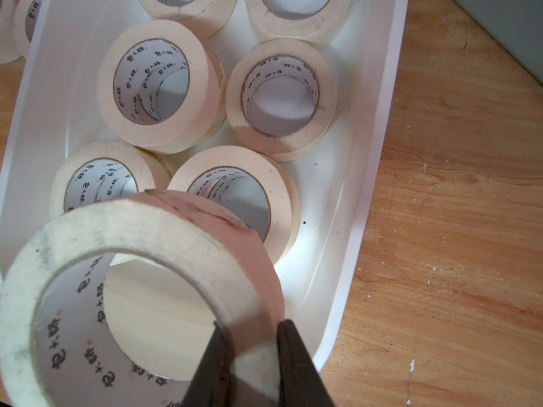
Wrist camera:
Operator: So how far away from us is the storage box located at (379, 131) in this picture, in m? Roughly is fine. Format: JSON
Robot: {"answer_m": 0.19}
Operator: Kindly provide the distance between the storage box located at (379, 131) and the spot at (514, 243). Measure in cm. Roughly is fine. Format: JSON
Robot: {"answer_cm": 20}
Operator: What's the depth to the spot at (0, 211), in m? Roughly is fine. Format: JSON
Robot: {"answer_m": 0.22}
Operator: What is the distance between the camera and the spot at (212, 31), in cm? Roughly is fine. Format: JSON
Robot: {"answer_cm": 29}
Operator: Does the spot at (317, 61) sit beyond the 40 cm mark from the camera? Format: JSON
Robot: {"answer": false}
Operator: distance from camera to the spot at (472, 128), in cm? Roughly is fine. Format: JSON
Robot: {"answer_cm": 28}
